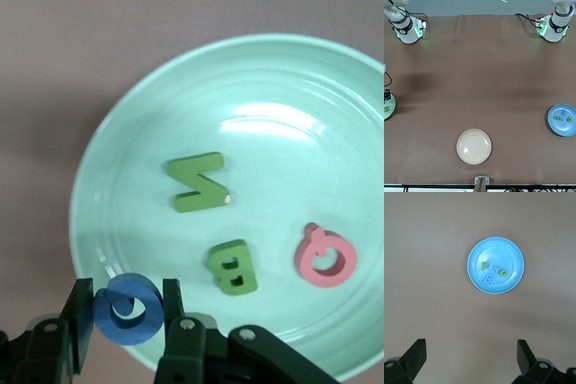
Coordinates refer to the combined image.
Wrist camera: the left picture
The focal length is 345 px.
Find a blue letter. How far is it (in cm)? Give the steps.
Pixel: (127, 310)
Edge pixels: (104, 335), (154, 284)
Size in the image = √((154 − 104)² + (335 − 284)²) = 71 px
Actual size ≈ 3.1 cm
Distance = focal length × actual size / size in the image = 345 × 3.1 / 71 = 15.1 cm
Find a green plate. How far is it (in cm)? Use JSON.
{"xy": [131, 171], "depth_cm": 19.3}
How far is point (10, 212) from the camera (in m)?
0.209
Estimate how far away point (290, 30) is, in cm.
18.1
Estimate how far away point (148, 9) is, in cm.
18.2
